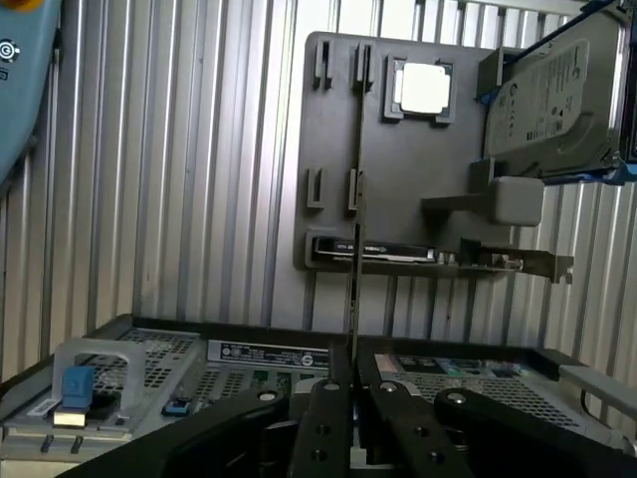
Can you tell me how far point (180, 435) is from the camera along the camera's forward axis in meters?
0.083

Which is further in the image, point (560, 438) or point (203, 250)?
point (203, 250)

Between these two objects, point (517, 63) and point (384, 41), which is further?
point (384, 41)

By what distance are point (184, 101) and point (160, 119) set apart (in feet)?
0.088

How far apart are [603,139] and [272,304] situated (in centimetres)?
28.2

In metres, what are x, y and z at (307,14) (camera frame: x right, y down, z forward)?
(-0.010, -0.209, 0.355)

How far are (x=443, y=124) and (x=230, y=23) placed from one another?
0.215 meters

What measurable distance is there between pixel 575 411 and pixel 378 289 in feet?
0.589

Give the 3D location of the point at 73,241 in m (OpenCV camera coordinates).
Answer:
(-0.220, -0.002, 0.349)

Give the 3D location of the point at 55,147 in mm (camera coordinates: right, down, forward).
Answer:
(-233, -85, 344)

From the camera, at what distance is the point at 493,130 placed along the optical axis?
34.5 cm

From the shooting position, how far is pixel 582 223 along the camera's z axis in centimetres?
39.2

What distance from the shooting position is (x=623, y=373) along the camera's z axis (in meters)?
0.403

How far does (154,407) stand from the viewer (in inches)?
8.88

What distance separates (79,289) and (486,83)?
409mm

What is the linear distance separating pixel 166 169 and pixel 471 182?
0.279m

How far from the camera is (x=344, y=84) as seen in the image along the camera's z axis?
35.3 cm

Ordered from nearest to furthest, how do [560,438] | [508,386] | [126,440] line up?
[560,438]
[126,440]
[508,386]

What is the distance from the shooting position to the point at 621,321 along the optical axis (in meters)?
0.400

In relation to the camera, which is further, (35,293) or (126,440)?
(35,293)

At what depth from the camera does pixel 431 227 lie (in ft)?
1.206

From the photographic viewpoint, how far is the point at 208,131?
35.4cm

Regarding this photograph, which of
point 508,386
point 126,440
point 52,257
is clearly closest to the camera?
point 126,440
